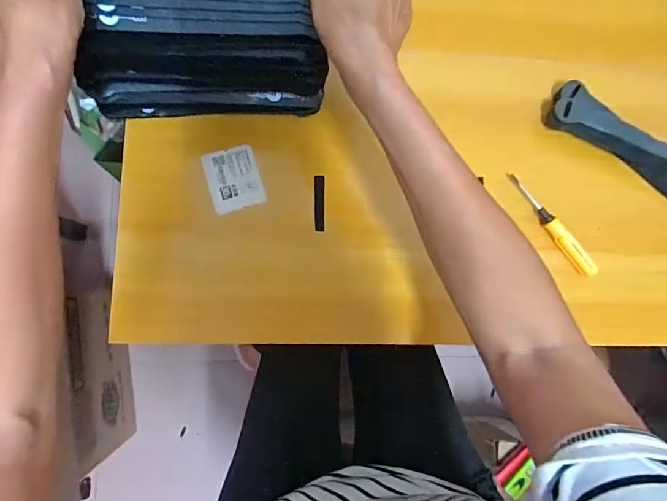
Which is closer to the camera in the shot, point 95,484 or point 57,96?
point 57,96

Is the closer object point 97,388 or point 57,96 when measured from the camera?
point 57,96

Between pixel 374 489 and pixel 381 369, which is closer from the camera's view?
pixel 374 489

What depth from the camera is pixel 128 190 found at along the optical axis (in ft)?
1.345

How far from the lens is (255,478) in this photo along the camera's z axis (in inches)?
20.18

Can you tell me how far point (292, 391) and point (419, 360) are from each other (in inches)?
6.36

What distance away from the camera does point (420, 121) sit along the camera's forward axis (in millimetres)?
281

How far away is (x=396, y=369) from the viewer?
21.90 inches

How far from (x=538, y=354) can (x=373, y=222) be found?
270 mm

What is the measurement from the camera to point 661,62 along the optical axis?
0.518m

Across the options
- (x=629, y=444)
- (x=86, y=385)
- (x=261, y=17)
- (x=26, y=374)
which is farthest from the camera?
(x=86, y=385)

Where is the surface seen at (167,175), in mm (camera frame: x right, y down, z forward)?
(-164, -74, 437)

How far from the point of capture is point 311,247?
528 mm

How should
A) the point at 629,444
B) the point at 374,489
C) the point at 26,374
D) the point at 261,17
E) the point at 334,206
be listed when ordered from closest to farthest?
the point at 629,444, the point at 26,374, the point at 261,17, the point at 374,489, the point at 334,206

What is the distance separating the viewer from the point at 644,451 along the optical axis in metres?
0.215

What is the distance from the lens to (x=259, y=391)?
21.04 inches

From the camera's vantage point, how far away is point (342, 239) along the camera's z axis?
0.528 m

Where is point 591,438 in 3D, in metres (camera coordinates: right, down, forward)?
(0.129, 0.094, 0.222)

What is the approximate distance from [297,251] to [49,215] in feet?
0.982

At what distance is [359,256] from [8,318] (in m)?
0.358

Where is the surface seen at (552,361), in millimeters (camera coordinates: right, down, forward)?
(135, 68, 272)

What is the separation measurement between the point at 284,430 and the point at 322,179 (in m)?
0.306

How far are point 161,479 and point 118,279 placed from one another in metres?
0.621
